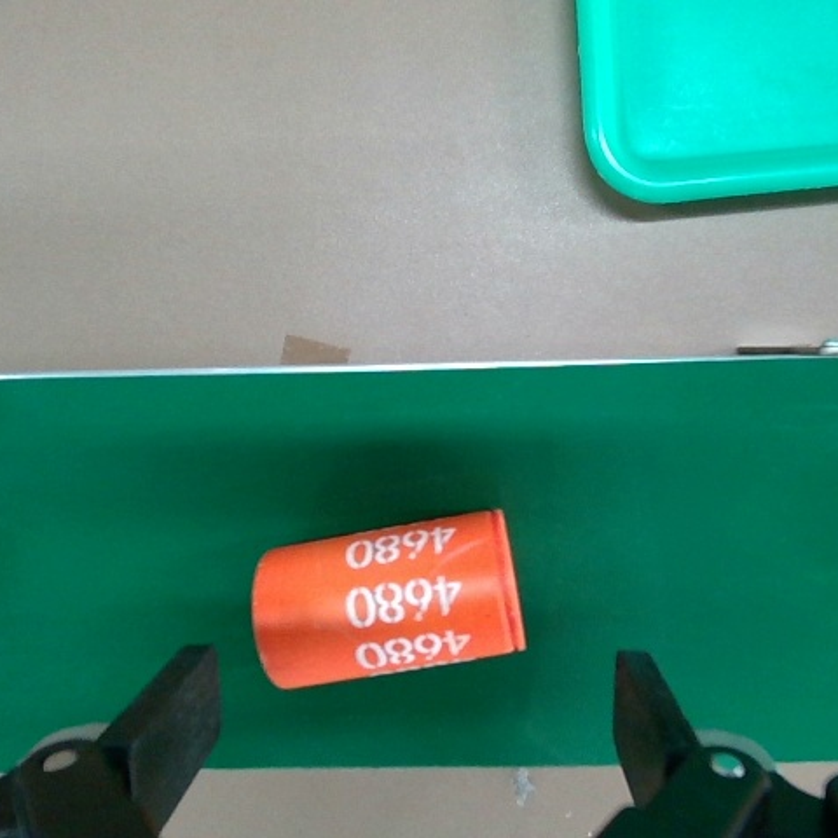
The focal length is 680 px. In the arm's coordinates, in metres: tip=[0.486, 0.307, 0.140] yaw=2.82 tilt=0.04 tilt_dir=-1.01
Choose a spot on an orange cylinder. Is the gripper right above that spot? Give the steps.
Orange cylinder: at (388, 601)
Where the gripper would land: (432, 616)
Gap right in the picture ≈ -0.013 m
Gap up in the picture ≈ 0.003 m
Picture right, in the arm's axes = (cos(yaw), sin(yaw)) = (cos(2.82), sin(2.82)) = (-0.949, 0.316)
Picture up, in the arm's axes = (-sin(yaw), cos(yaw)) = (-0.316, -0.949)
Move = gap right × picture right + gap up × picture up = -0.013 × (-0.949, 0.316) + 0.003 × (-0.316, -0.949) = (0.011, -0.007) m
Goal = tip + move = (0.486, 0.307) + (0.011, -0.007) = (0.497, 0.300) m
Distance to move = √(0.011² + (-0.007)²) = 0.013 m
Lined up (within 0.02 m)? 0.013 < 0.02, so yes
